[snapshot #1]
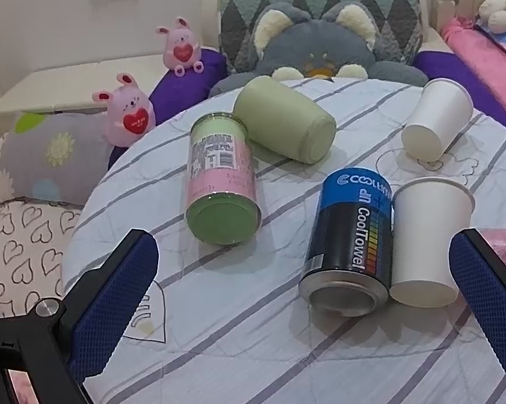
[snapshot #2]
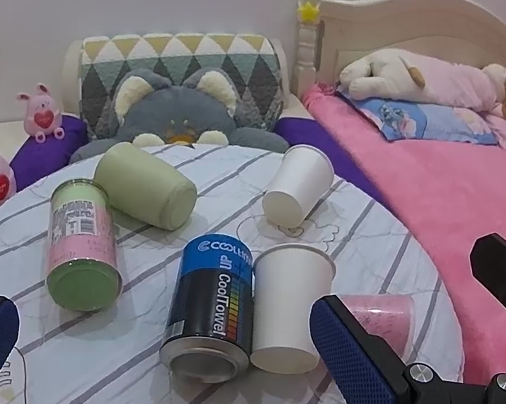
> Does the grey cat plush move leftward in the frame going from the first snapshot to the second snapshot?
yes
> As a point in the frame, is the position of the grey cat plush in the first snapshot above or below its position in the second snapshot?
above
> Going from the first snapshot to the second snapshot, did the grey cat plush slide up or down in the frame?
down
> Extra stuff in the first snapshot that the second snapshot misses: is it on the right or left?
left
